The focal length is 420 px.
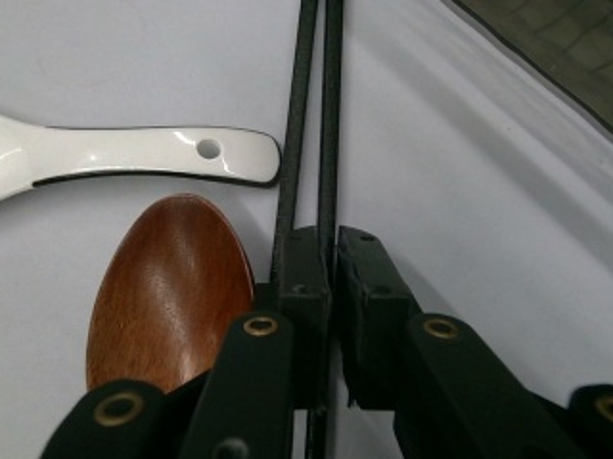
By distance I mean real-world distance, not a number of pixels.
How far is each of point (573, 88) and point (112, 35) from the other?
0.480ft

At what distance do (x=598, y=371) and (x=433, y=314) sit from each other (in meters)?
0.058

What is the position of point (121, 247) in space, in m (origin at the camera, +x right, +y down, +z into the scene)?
(-0.046, 0.005, 0.101)

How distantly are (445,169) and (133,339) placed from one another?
9.5cm

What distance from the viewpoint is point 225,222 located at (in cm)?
9.9

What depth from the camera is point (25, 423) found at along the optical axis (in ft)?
0.329

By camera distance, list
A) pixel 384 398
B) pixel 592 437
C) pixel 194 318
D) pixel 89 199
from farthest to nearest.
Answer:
1. pixel 89 199
2. pixel 194 318
3. pixel 384 398
4. pixel 592 437

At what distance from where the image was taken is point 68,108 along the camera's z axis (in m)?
0.131

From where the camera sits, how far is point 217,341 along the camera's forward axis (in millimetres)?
98

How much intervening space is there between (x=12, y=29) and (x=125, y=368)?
0.129 m

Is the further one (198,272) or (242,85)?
(242,85)

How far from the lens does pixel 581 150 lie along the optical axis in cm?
12.0

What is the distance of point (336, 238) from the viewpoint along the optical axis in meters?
0.103

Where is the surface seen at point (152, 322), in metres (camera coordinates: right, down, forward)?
(-0.038, 0.023, 0.099)

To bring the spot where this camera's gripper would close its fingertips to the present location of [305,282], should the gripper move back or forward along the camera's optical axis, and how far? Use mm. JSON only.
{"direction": "back", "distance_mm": 37}

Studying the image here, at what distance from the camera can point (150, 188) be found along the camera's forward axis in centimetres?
12.1

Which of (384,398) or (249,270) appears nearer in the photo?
(384,398)

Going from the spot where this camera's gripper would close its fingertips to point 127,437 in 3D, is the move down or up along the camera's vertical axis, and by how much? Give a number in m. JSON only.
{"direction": "down", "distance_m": 0.018}

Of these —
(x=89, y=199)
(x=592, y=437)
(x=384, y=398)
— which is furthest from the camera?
(x=89, y=199)

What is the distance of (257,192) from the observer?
11.9 cm

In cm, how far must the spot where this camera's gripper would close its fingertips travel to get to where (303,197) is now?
1.7

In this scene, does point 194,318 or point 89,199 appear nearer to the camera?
point 194,318

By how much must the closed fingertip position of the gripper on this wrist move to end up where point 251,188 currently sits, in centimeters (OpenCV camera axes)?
(-1.9, -1.8, 0.7)

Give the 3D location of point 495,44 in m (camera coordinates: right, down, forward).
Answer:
(0.058, -0.058, 0.132)

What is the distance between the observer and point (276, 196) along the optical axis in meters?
0.119

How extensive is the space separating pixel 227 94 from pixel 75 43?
0.060 meters
